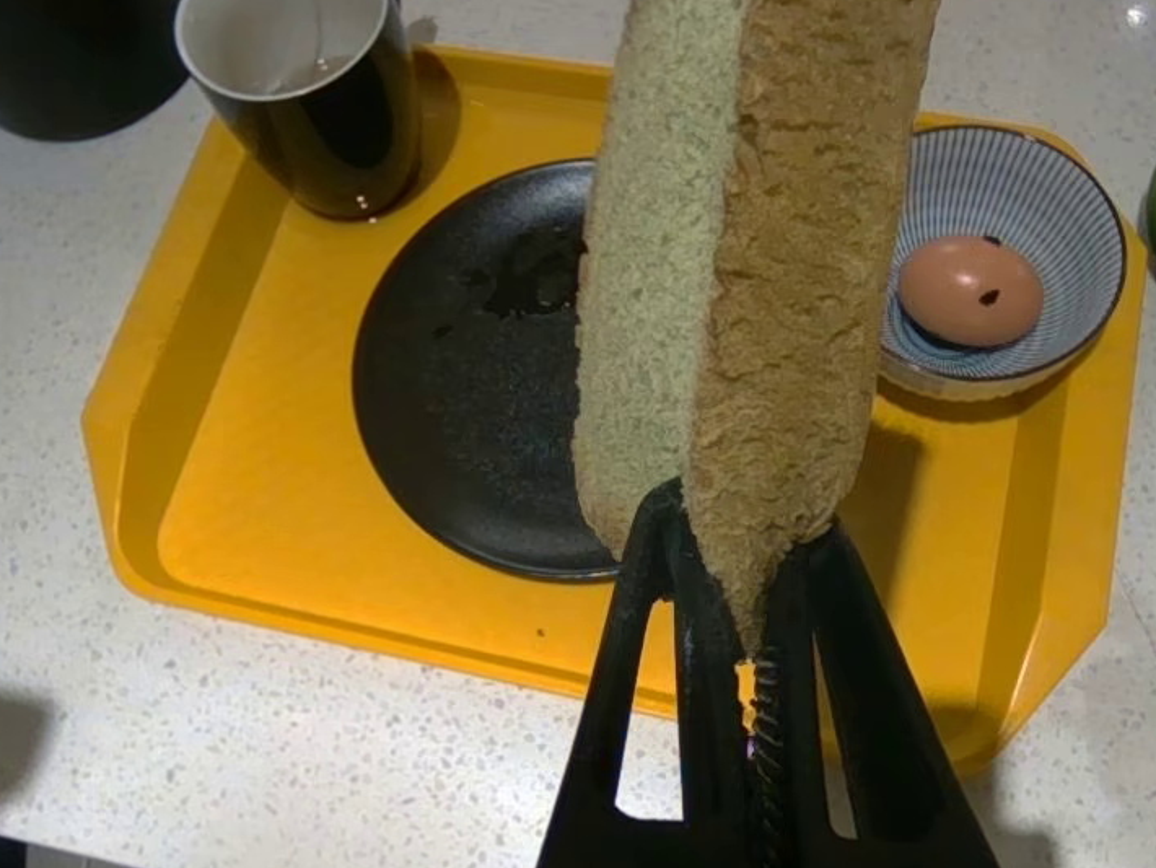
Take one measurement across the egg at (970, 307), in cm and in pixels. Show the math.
Physical size ~ 4.4 cm
Edges: (970, 236), (970, 346)
Size in pixels = 346 - 236 = 110 px
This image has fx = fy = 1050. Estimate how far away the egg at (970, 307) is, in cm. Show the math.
Distance from the camera = focal length * physical size / size in pixels = 1050 * 4.4 / 110 = 42.0 cm
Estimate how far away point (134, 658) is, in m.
0.456
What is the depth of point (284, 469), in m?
0.476
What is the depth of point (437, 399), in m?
0.468
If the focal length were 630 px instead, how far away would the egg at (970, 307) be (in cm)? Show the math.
Distance from the camera = focal length * physical size / size in pixels = 630 * 4.4 / 110 = 25.2 cm
